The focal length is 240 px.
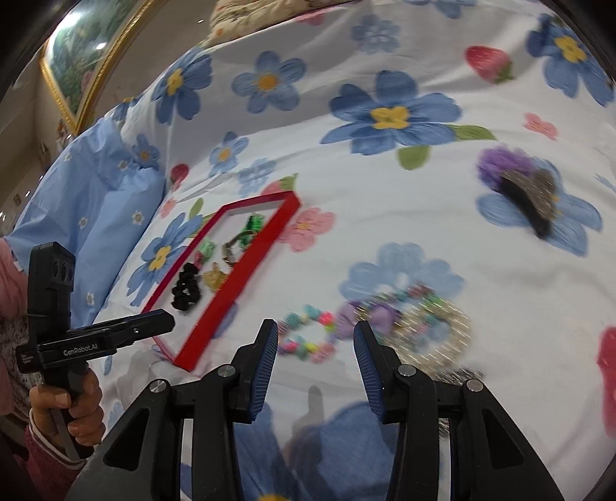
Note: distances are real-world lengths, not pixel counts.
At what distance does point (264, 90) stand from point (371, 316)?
547 millimetres

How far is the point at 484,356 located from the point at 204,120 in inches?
29.27

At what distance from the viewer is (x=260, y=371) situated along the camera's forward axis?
0.079 meters

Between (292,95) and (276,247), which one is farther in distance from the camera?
(292,95)

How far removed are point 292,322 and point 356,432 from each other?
0.402 feet

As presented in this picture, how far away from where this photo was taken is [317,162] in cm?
39.9

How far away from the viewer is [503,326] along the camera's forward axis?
13.1 cm

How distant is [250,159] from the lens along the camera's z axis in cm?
52.4

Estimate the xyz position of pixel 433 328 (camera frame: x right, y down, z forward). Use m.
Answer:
(0.091, 0.048, 0.158)

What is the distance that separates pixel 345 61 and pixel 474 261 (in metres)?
0.488

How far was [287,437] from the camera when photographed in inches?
4.94

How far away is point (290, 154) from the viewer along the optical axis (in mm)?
455

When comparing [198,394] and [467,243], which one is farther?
[467,243]

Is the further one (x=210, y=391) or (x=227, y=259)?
(x=227, y=259)

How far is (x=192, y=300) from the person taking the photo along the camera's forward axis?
31.5cm

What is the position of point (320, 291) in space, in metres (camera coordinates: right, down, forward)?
(0.008, 0.027, 0.233)

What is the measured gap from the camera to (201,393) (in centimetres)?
6.1
